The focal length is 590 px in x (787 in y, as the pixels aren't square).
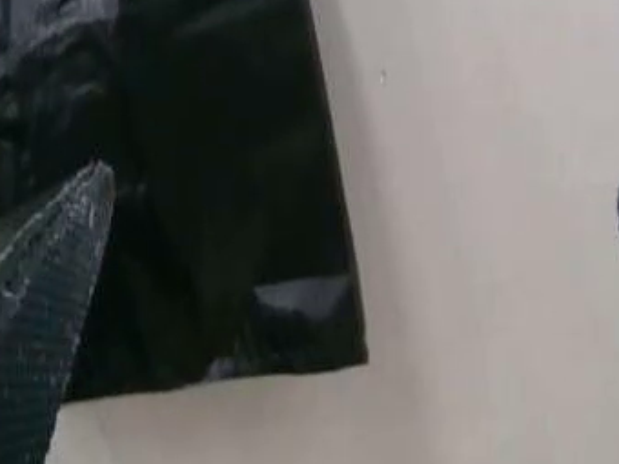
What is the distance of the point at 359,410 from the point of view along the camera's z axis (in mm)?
610

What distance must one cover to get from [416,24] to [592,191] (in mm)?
195

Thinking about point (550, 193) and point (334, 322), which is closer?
point (334, 322)

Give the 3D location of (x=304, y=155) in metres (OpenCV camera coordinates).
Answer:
(-0.003, -0.039, 0.398)

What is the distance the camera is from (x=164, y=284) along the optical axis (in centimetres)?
45.8

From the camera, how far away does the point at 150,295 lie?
1.531 feet

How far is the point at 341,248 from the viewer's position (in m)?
0.407

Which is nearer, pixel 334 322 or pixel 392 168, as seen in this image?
pixel 334 322

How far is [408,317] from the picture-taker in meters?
0.575

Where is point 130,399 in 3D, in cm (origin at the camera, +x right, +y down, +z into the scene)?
(-18.8, 13.1, 61.9)

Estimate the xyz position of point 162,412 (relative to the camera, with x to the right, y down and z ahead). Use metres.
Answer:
(-0.154, 0.141, 0.622)

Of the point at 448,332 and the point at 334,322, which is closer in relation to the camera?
the point at 334,322

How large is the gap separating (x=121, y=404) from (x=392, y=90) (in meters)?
0.370

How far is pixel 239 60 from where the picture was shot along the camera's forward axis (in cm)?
39.0

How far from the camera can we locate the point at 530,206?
1.754 ft

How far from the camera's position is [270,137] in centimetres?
40.0

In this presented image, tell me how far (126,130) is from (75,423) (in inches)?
12.36

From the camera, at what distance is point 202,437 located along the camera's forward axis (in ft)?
2.065

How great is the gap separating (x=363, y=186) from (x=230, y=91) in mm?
177

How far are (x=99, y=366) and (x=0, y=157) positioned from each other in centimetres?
15.5

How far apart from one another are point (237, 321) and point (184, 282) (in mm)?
46
